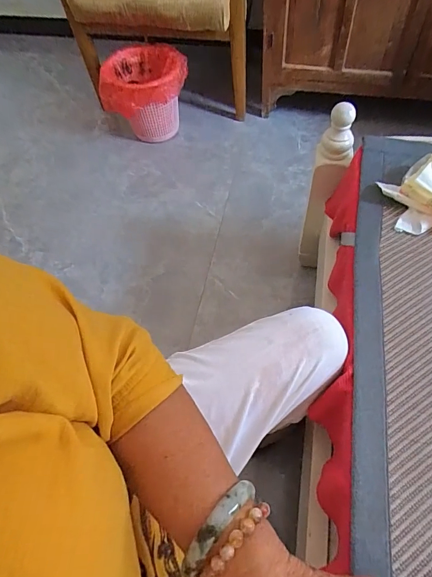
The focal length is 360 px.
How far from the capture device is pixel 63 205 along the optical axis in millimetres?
1279

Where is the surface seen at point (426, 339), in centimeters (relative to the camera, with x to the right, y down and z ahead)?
(28.0, 6.8, 46.0)

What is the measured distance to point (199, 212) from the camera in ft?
3.922

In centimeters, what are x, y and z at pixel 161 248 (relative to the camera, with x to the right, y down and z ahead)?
(-16.0, -11.9, 111.5)

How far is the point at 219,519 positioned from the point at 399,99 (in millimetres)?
1530

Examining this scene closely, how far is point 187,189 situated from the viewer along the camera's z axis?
1.269 meters

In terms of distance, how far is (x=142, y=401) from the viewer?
28.5 centimetres

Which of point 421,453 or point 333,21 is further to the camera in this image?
point 333,21

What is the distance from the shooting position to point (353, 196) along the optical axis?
63.1 centimetres

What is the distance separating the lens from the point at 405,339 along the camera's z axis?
46.3cm

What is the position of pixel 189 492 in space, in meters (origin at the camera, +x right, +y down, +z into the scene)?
(-0.018, 0.143, 0.255)

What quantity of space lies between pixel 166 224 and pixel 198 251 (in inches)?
6.11

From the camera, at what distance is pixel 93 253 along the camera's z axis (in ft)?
3.849

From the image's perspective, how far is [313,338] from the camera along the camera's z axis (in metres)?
0.444

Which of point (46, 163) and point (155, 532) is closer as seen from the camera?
point (155, 532)

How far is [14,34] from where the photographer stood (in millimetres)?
2006

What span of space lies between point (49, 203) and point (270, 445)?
106.9 centimetres

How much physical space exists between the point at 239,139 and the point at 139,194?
439 mm

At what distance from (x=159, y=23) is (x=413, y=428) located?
4.677 ft

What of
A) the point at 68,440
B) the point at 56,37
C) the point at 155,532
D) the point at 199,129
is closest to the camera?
the point at 68,440

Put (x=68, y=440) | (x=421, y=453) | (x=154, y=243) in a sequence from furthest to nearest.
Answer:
(x=154, y=243)
(x=421, y=453)
(x=68, y=440)

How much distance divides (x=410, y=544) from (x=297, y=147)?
1296 mm

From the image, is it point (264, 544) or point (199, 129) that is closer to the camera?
point (264, 544)
